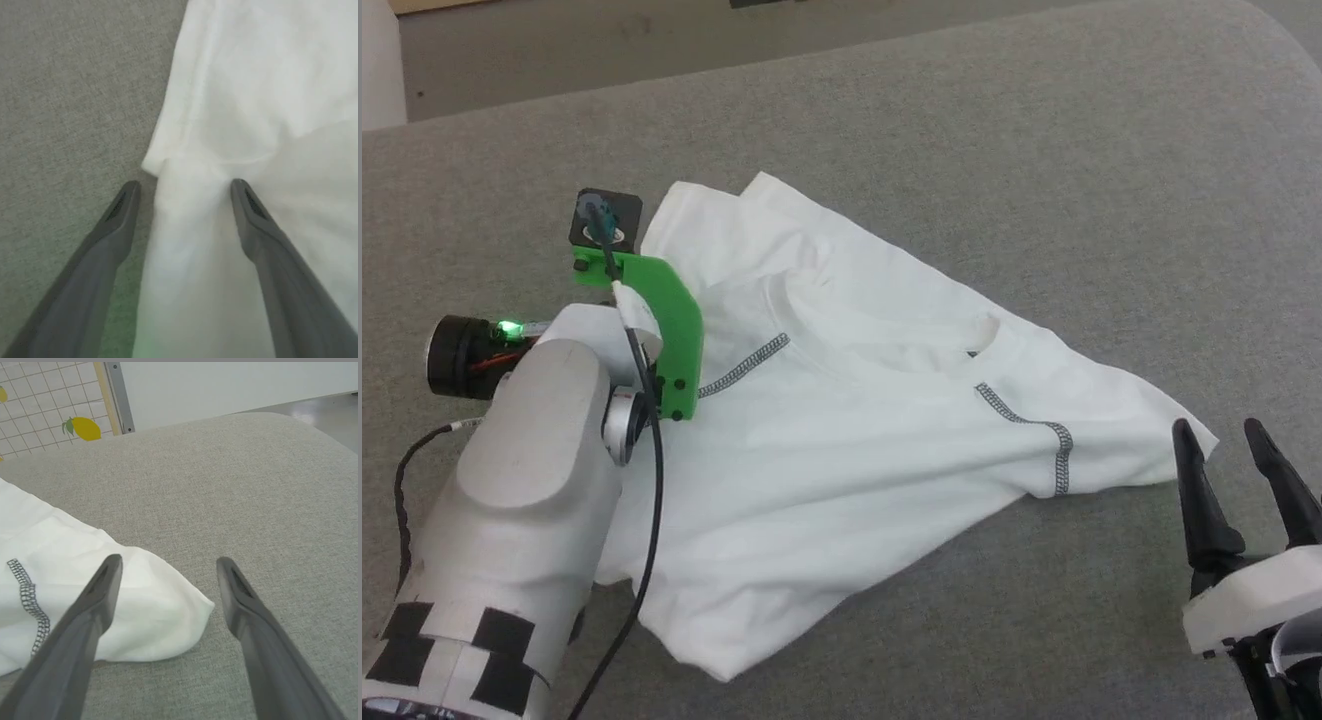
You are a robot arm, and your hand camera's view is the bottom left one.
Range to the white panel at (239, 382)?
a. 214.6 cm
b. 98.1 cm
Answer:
b
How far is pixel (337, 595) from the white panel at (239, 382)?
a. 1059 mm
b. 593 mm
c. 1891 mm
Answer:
a
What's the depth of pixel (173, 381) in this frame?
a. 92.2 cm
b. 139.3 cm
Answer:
a
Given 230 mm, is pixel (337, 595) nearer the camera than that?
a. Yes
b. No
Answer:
a
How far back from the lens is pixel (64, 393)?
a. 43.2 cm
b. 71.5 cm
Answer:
b
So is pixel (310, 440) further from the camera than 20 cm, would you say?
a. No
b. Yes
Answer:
b
